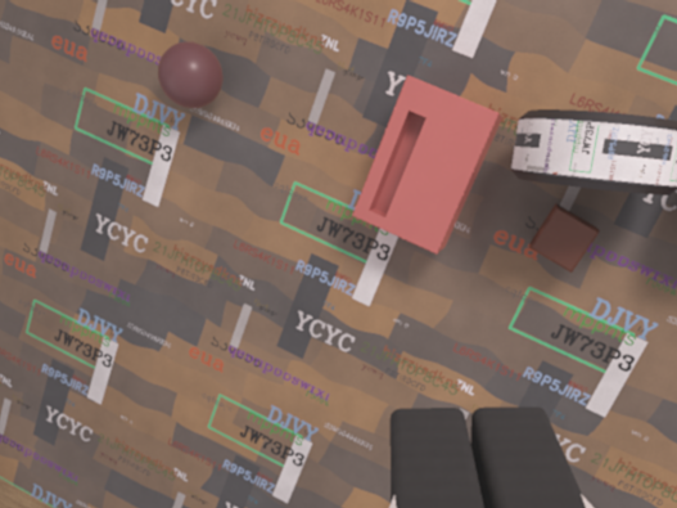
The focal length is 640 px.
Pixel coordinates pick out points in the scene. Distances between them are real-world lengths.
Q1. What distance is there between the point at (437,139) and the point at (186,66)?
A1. 15.9 centimeters

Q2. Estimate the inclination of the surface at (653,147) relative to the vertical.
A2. 59 degrees

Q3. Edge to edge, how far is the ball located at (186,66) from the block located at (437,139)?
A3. 11.5 centimeters

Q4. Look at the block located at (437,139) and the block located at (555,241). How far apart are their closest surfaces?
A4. 4.7 centimeters

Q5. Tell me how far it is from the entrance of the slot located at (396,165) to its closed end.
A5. 1.5 centimeters

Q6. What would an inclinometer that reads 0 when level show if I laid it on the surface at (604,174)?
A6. 3 degrees

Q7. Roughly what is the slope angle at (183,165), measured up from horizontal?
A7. 0 degrees

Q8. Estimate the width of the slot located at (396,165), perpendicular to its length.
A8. 1.1 centimeters

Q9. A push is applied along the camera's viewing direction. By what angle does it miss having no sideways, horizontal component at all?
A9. 19 degrees

